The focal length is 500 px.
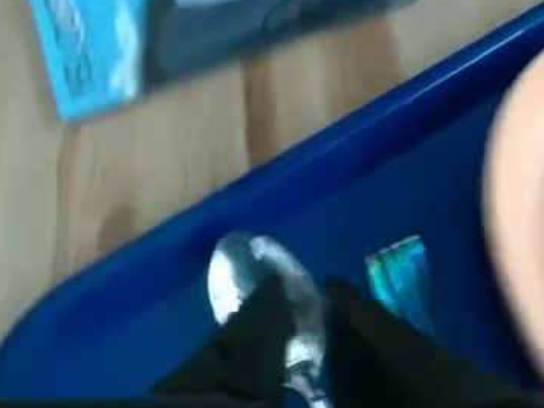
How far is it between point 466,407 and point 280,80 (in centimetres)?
23.4

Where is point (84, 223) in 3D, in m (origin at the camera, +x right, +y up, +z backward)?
(-0.090, -0.010, -0.236)

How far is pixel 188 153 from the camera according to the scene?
0.824ft

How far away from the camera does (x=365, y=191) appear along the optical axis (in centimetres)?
23.1

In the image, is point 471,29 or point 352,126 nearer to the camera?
point 352,126

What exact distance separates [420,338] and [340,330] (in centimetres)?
1.7

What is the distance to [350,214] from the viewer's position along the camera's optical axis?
0.226 meters

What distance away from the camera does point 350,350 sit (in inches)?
3.21

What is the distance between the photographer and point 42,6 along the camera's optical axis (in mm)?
302

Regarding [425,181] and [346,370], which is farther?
[425,181]

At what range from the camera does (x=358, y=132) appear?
225 mm

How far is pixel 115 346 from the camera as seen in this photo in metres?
0.204

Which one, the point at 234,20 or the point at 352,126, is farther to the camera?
the point at 234,20

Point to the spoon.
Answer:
[301,295]

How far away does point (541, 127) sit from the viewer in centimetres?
21.6

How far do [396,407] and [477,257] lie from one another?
16.6cm

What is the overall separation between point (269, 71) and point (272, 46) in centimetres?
1.8

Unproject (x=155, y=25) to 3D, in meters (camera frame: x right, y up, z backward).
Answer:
(-0.069, 0.106, -0.292)
